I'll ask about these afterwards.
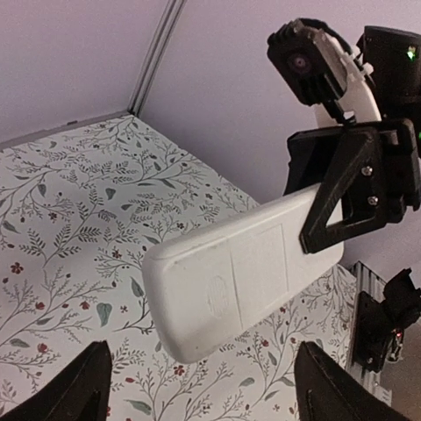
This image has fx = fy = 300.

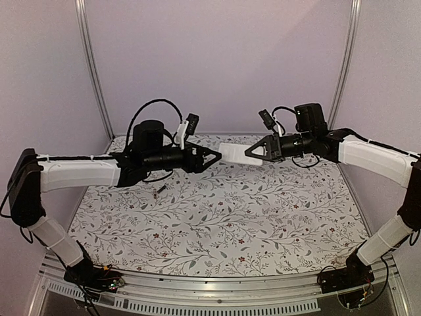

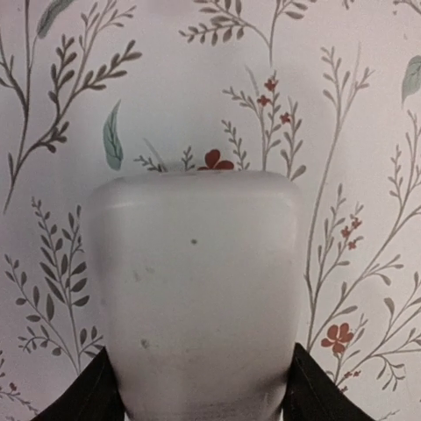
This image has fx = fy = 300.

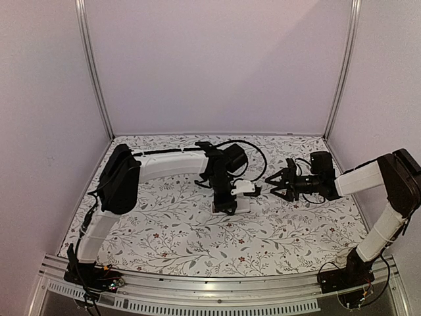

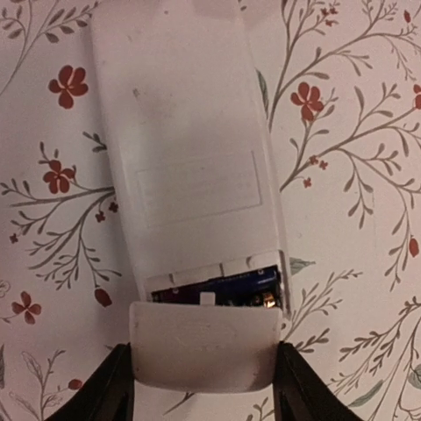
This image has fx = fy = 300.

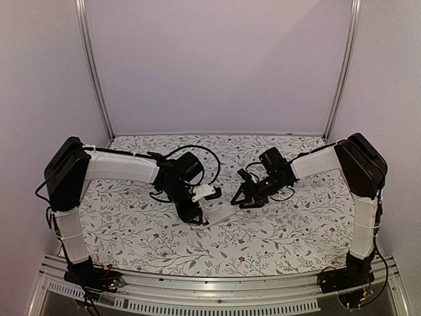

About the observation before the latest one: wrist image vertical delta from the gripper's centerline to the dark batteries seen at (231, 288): 1.9 cm up.
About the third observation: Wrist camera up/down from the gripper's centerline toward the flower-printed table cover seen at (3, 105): Up.
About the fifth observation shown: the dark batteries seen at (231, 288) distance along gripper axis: 1.7 cm.
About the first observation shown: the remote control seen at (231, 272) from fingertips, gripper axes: 1.2 cm to the right, 1.0 cm up, 3.8 cm forward.
